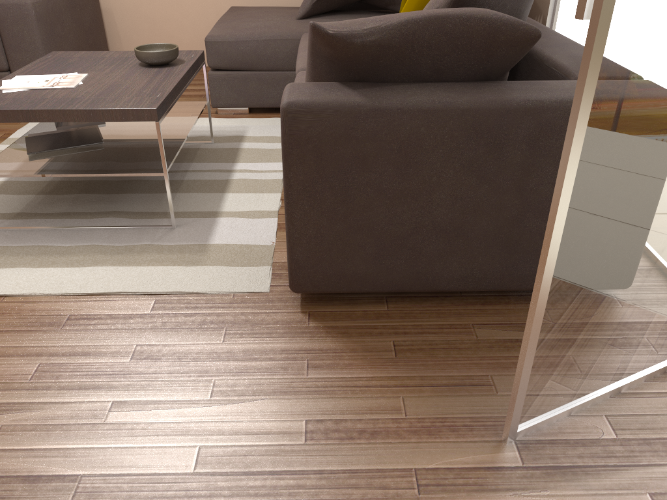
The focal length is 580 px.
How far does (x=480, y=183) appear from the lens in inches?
73.3

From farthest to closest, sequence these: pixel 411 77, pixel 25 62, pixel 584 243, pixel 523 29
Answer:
pixel 25 62, pixel 411 77, pixel 523 29, pixel 584 243

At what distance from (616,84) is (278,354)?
1248 mm

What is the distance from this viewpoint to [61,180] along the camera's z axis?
121 inches

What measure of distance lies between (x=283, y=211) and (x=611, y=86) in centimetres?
183

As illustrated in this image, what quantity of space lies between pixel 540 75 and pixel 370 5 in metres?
2.75

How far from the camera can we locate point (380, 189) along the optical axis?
1.87 metres

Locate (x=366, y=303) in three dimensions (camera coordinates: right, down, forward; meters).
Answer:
(0.12, 0.20, 2.13)

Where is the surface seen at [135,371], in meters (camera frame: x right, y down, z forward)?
(-0.63, 0.38, 1.82)

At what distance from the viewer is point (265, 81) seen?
13.0 feet

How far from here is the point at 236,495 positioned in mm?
1434

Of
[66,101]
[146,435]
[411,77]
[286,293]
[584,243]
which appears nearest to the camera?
[584,243]

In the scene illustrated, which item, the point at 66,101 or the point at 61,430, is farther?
the point at 66,101

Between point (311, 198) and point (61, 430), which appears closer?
point (61, 430)

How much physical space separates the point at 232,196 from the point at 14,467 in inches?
65.2

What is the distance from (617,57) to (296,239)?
1136mm

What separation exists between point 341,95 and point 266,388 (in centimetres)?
93

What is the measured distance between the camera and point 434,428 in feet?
5.31

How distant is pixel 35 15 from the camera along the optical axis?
375 centimetres

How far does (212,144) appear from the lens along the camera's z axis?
11.6 feet

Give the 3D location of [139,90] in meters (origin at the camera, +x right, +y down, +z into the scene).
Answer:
(-0.86, -0.71, 2.56)

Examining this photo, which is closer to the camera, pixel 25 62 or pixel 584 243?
pixel 584 243

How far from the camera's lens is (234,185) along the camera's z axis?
3035 mm
